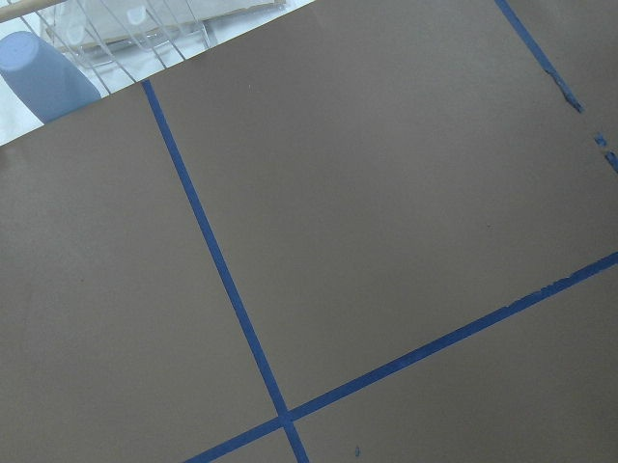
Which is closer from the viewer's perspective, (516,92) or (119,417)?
(119,417)

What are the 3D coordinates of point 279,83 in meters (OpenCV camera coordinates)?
(-0.033, -0.168, 0.500)

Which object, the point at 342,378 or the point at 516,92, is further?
the point at 516,92

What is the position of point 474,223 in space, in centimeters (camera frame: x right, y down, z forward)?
(16.4, -1.1, 44.7)

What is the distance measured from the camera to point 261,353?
17.05 inches

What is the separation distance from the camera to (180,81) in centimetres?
51.0

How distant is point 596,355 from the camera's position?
0.409 metres

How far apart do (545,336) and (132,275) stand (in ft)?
1.332

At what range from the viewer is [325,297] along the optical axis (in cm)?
44.1

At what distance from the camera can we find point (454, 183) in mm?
458

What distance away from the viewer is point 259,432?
41.6 cm

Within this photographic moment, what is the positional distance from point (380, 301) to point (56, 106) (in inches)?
16.71

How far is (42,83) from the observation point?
0.488m

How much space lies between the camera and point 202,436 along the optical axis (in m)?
0.419

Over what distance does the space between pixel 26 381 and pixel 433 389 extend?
396mm

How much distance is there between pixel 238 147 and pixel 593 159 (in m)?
0.365

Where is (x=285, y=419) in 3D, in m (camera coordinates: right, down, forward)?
(-0.022, 0.172, 0.417)

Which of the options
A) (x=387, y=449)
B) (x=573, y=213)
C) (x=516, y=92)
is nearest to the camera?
(x=387, y=449)

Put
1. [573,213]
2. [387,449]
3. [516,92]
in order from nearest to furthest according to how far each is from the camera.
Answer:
[387,449], [573,213], [516,92]

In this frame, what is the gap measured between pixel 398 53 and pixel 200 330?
36.4 centimetres

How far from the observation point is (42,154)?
50.2 centimetres

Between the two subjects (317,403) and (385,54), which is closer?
(317,403)

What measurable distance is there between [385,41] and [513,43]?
13.8 centimetres
